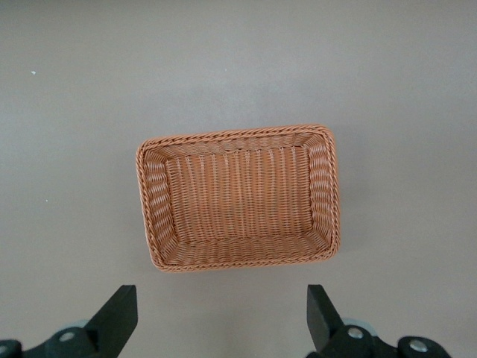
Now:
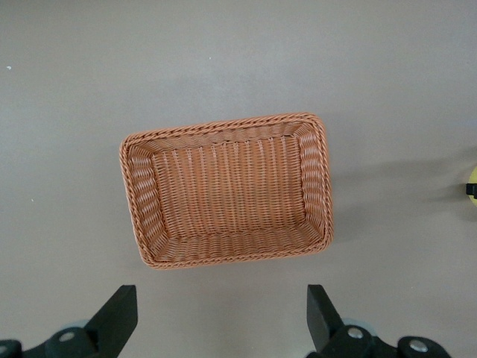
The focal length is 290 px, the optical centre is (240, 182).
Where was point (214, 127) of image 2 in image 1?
[228, 135]
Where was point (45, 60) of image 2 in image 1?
[69, 67]
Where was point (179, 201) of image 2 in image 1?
[190, 206]
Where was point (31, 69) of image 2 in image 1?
[55, 75]
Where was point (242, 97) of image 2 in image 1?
[255, 107]
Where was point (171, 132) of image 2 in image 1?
[187, 139]
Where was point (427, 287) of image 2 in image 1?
[432, 299]
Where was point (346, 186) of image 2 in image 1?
[354, 196]
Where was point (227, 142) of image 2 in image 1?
[239, 151]
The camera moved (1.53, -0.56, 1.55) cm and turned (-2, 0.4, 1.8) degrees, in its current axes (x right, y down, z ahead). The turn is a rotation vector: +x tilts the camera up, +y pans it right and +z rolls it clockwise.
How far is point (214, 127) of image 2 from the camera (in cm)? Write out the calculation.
Match in image 1: (228, 135)
Lens distortion: small
Without the rotation = (228, 135) rotated by (2, -0.4, -1.8) degrees = (224, 125)
Disparity in x = 224 − 214 = 10 px
Pixels from centre = 224 − 240 = -16 px
Depth = (focal length × move right − pixels from centre × move ahead) ÷ disparity = (290 × 1.53 − (-16) × 1.55) ÷ 10 = (443.7 − (-24.8)) ÷ 10 = 468.5 ÷ 10 = 46.9 cm
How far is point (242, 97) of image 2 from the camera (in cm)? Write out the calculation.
Match in image 1: (255, 107)
Lens distortion: small
Without the rotation = (255, 107) rotated by (2, -0.4, -1.8) degrees = (251, 96)
Disparity in x = 251 − 242 = 9 px, too small to triangulate
Depth by eye ≈ 51.5 cm
